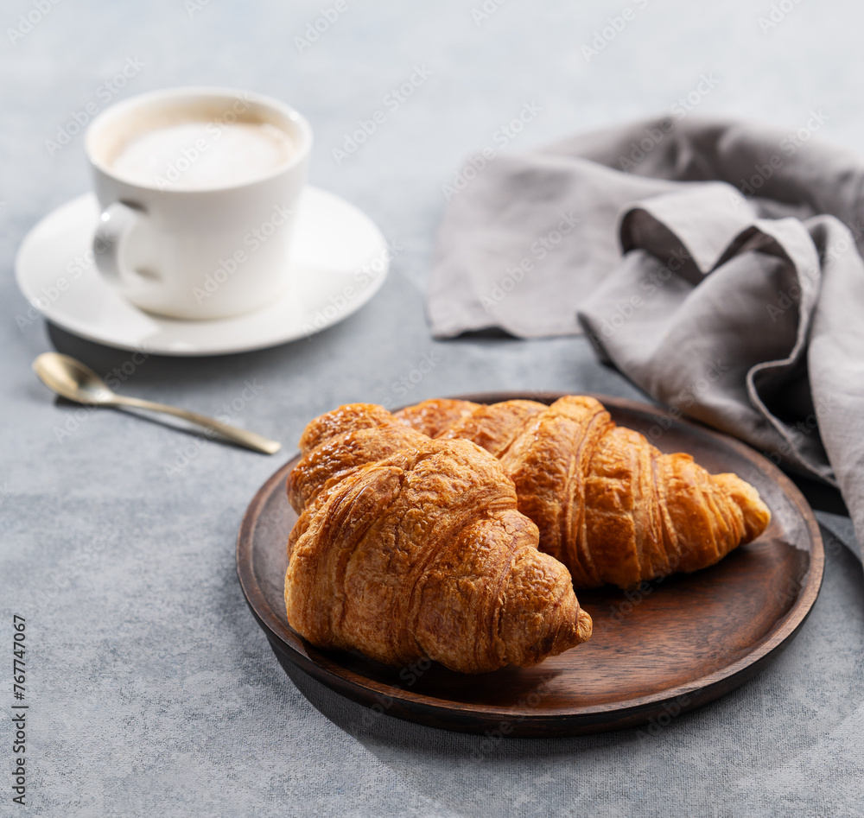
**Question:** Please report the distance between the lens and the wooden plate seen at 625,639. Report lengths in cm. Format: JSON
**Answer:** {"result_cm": 49.6}

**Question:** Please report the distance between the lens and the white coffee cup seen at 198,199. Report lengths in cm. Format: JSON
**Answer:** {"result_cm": 62.1}

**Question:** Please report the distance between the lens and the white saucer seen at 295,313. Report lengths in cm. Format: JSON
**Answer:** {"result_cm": 66.8}

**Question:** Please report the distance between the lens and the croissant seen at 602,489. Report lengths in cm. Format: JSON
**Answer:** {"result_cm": 51.3}

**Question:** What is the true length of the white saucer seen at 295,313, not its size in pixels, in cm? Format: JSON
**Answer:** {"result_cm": 16.5}

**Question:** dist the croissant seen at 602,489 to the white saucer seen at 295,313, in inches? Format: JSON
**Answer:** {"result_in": 8.2}

